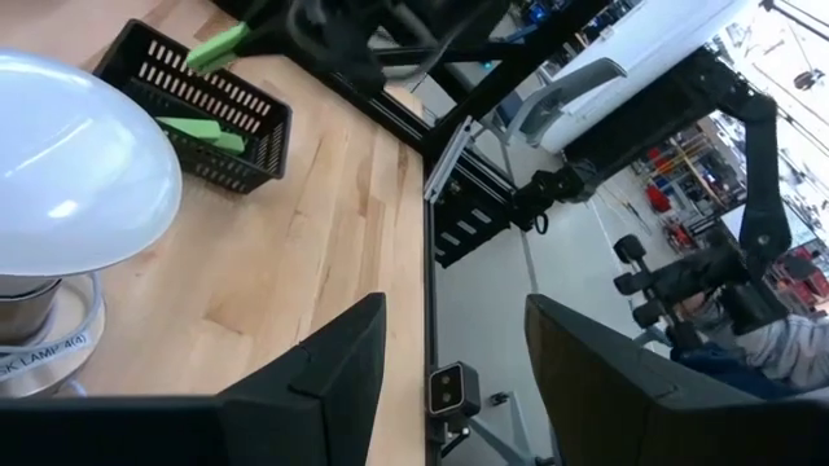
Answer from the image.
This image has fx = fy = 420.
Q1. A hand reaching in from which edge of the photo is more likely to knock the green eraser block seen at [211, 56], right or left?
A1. left

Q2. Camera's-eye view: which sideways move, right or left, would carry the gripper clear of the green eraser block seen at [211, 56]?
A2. right

